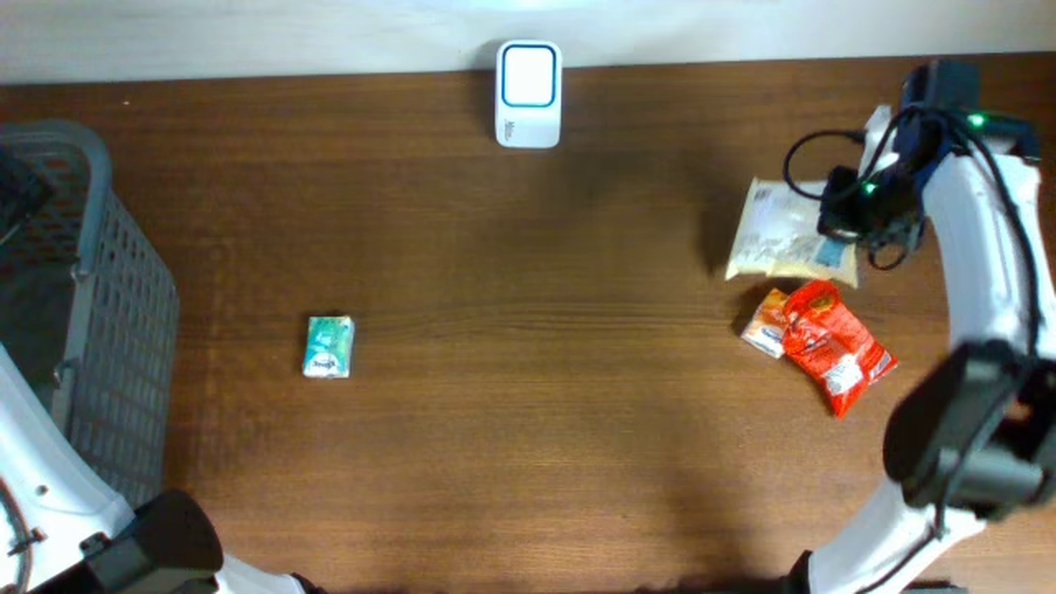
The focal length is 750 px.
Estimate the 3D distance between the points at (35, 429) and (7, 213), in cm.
22.9
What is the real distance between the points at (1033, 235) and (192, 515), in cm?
60.0
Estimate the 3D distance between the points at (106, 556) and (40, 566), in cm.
3.2
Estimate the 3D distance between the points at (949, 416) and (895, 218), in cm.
29.4
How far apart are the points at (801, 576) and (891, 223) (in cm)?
34.7
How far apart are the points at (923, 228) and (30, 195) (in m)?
0.800
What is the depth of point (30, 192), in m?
0.574
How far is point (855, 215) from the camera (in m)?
0.754
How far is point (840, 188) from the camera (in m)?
0.759
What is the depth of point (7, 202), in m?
0.550
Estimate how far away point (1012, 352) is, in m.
0.461
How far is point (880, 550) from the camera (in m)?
0.582
